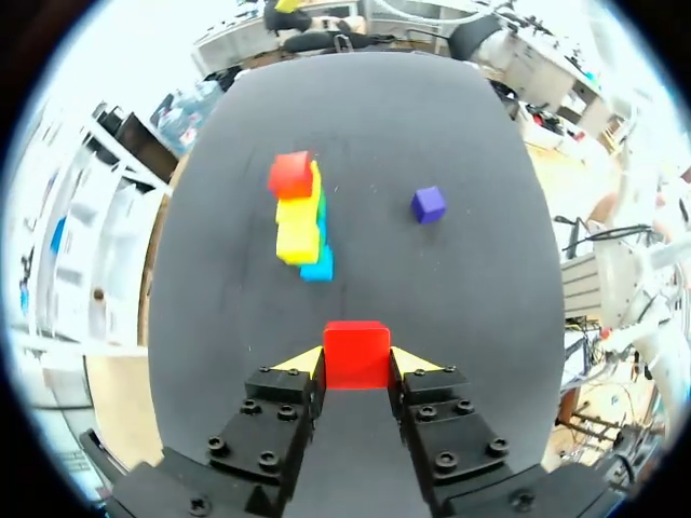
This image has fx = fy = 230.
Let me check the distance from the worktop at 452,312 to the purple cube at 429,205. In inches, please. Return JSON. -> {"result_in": 5.0}
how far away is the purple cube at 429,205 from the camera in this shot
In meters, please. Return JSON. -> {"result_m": 0.247}
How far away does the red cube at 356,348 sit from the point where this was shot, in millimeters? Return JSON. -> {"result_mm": 101}
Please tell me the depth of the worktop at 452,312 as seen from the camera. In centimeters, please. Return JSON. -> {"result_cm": 24.5}
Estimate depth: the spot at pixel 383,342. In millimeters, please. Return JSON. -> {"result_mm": 102}
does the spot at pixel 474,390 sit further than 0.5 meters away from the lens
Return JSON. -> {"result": false}
